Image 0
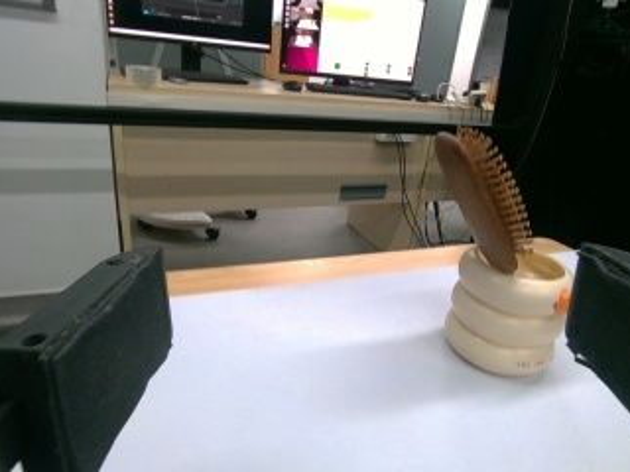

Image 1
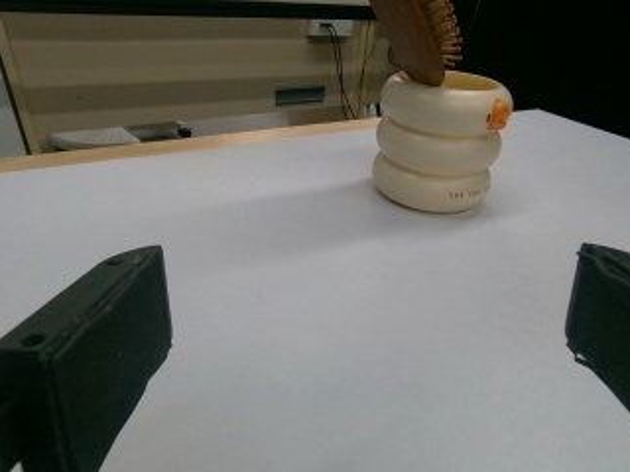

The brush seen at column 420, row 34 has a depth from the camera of 0.280 m.
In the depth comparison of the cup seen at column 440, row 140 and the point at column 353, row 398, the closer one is the point at column 353, row 398.
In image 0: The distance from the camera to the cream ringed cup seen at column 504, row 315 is 0.366 m.
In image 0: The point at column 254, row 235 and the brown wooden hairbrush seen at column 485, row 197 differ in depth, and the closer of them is the brown wooden hairbrush seen at column 485, row 197.
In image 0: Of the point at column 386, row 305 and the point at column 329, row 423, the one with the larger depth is the point at column 386, row 305.
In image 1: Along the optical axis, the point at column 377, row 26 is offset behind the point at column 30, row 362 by 1.570 m.
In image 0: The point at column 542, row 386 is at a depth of 0.379 m.
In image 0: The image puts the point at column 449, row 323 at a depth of 0.417 m.
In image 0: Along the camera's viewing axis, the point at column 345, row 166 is 1.662 m out.
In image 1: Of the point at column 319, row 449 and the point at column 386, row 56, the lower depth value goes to the point at column 319, row 449.
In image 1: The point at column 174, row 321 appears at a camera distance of 0.227 m.
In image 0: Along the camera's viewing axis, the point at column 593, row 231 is 1.506 m out.
